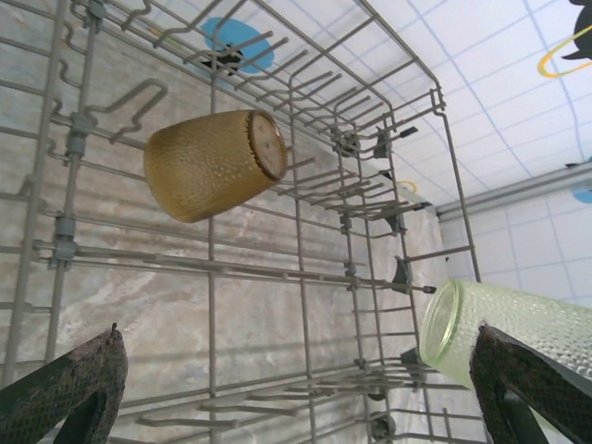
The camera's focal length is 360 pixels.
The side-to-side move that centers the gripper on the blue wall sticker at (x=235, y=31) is 6.8 cm to the left.
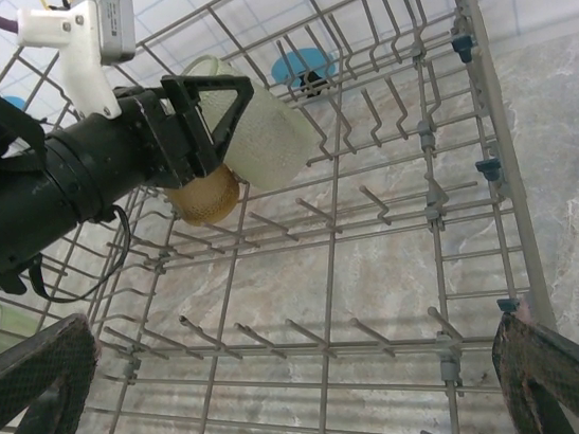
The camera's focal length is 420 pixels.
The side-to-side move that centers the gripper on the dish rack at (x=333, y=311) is 3.9 cm to the right.
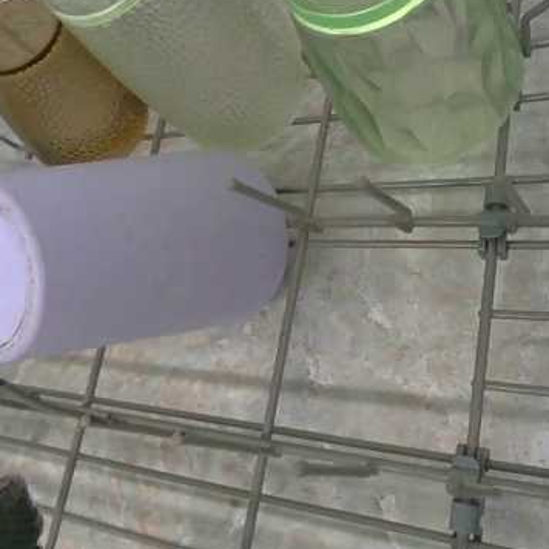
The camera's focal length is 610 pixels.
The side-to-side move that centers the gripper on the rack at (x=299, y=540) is 1.0 cm to the left.
